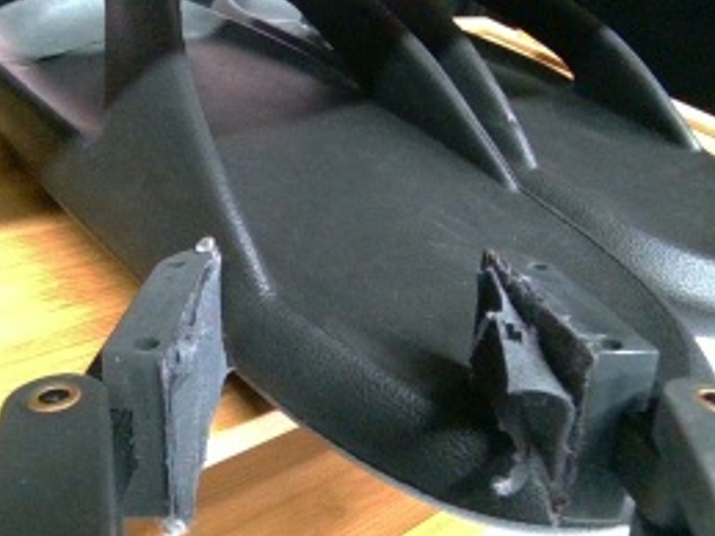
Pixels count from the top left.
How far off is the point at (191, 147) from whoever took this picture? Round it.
Maybe 11 centimetres.
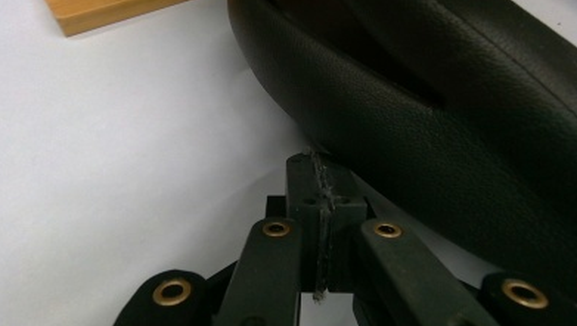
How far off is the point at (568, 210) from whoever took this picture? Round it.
Maybe 8 centimetres.
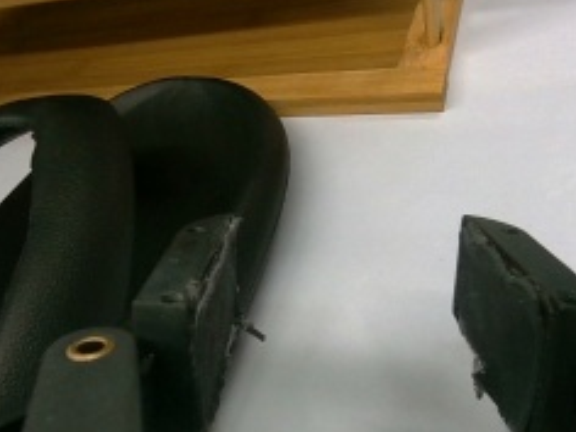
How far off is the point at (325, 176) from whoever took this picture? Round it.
Maybe 20 centimetres.
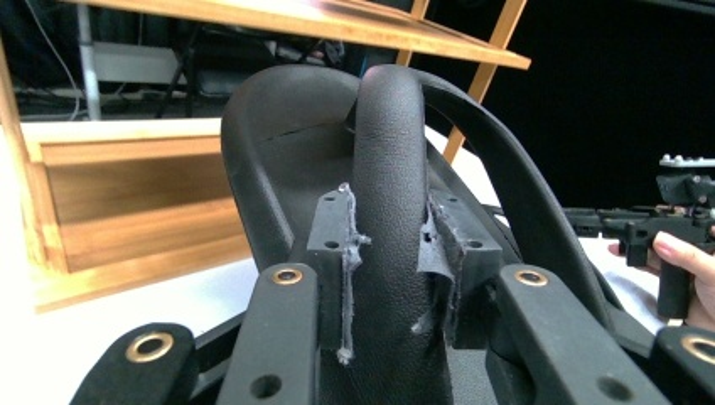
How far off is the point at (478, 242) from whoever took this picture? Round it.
Maybe 8 centimetres.
